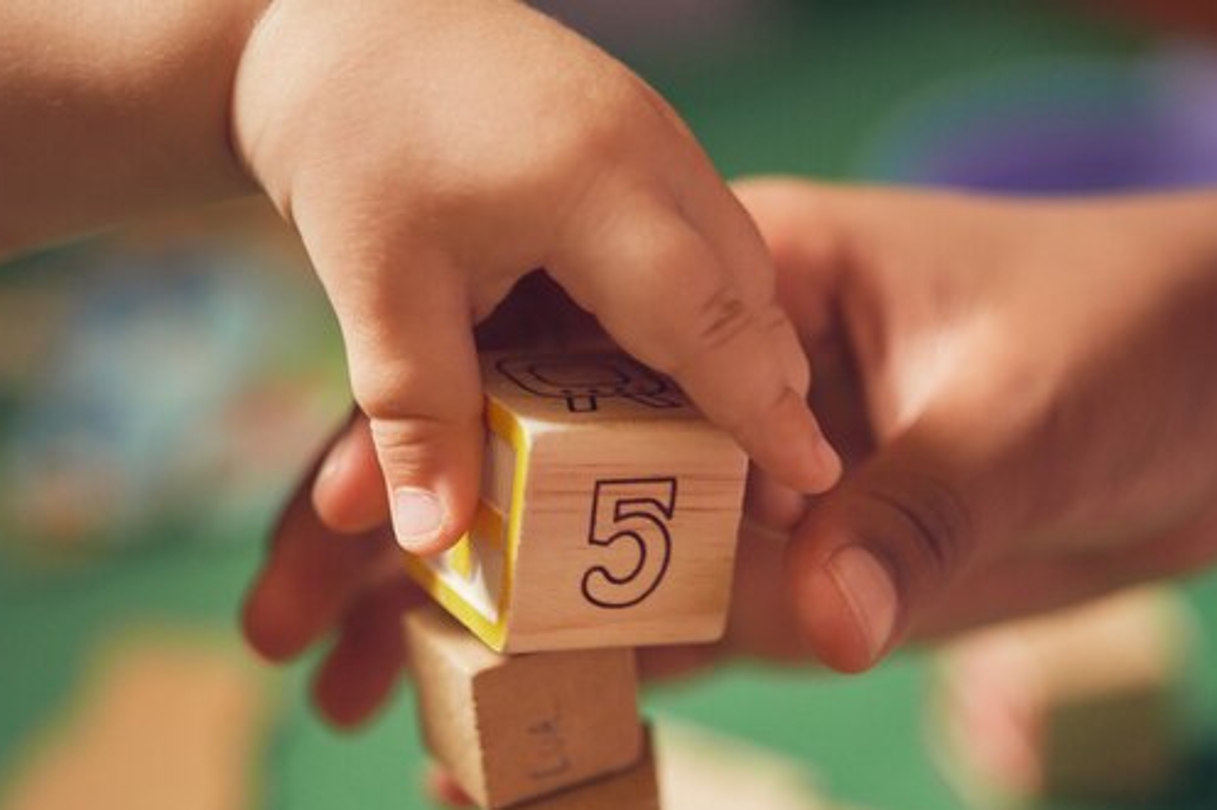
Question: Report the point-to-point distance between the wooden toy block with number located at (x=592, y=509) and the beige shape on mat located at (x=133, y=791).
Answer: 7.1 in

Question: What's the camera's distance to the purple object in background located at (x=1115, y=126)?
Answer: 24.0 in

Question: Straight-line distance, the purple object in background located at (x=1115, y=126) to the spot at (x=182, y=553)?
Answer: 10.4 in

Question: Camera-to-beige shape on mat located at (x=133, y=791) range?
Answer: 17.5 in

Question: How far would I have to move to get from the spot at (x=20, y=170) to the spot at (x=69, y=1) in a straight line?
Answer: 1.0 in

Question: Checking: how far is the wooden toy block with number located at (x=592, y=509) from my camera right now?
Answer: 11.6 in

